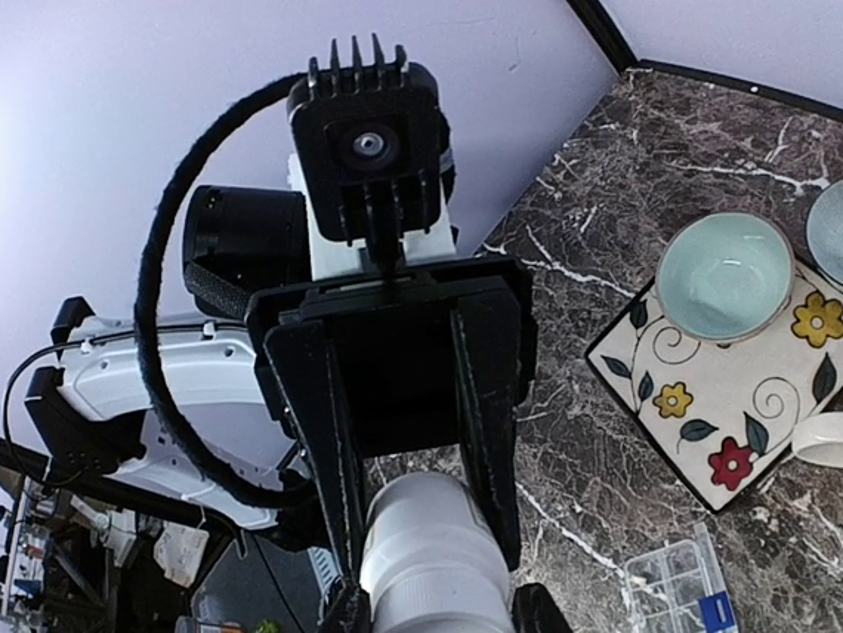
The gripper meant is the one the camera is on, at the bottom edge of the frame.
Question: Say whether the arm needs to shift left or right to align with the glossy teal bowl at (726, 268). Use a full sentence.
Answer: From the hand's current position, the glossy teal bowl at (726, 268) is to the right.

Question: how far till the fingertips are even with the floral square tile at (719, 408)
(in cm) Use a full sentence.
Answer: In the pointing direction, the distance still to close between the jaws and the floral square tile at (719, 408) is 25.9 cm.

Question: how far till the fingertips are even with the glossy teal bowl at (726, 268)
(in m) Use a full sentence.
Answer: Along the gripper's pointing direction, the glossy teal bowl at (726, 268) lies ahead of the fingertips by 0.317 m.

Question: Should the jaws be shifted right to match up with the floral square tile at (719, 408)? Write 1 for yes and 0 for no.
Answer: 1

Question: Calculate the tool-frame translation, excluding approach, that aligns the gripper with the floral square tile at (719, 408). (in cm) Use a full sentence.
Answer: The alignment correction needed for the floral square tile at (719, 408) in the gripper's own frame is 23.1 cm to the right and 12.0 cm down.

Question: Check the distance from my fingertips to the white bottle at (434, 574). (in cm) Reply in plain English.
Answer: Straight-line range from the fingertips to the white bottle at (434, 574): 1.3 cm.

